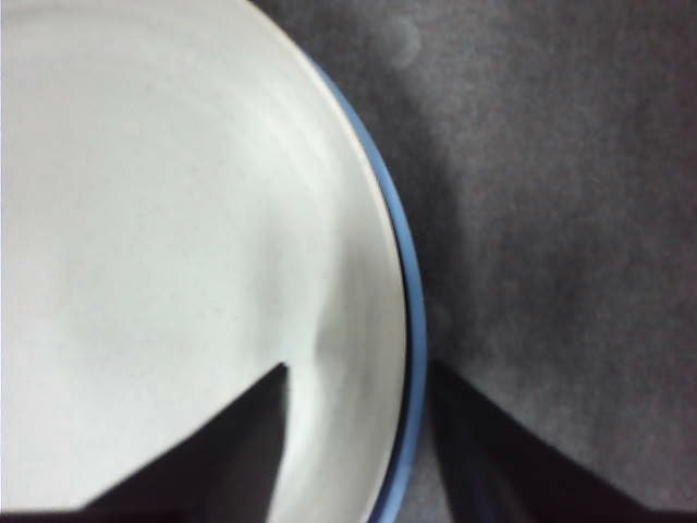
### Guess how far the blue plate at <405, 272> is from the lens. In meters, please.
0.117 m.

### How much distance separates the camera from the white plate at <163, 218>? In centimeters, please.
15.4 cm.

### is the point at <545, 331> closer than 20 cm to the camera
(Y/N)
Y.

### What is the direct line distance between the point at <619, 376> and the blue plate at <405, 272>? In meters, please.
0.063 m.

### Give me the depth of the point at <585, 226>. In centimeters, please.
13.1 cm.

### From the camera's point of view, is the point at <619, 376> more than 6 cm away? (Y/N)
Y.

